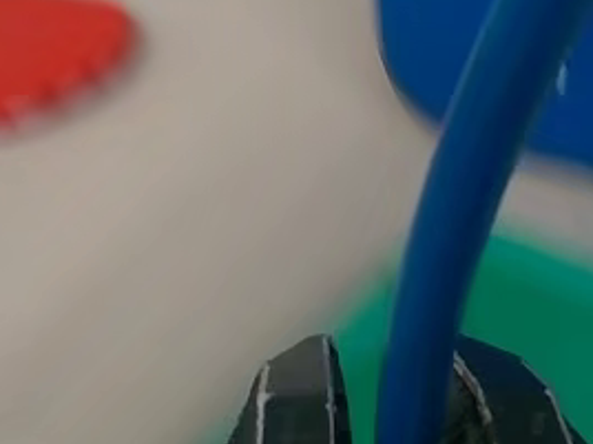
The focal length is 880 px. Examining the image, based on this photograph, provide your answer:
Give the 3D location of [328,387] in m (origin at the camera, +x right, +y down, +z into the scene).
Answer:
(0.003, 0.015, 0.078)

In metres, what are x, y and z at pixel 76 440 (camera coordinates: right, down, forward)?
(-0.066, 0.065, 0.258)

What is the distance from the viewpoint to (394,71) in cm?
36.3

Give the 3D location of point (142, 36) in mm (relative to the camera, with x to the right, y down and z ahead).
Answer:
(-78, -94, 451)

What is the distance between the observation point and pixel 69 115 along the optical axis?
0.40 meters

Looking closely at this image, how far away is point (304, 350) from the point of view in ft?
0.28

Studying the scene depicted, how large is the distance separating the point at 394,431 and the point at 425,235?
0.02 metres

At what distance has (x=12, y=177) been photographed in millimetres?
369

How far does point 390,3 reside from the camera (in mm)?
346

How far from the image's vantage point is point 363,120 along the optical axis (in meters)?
0.37

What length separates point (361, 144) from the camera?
13.92 inches

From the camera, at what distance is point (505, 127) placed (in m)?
0.06

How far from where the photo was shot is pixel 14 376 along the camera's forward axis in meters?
0.28
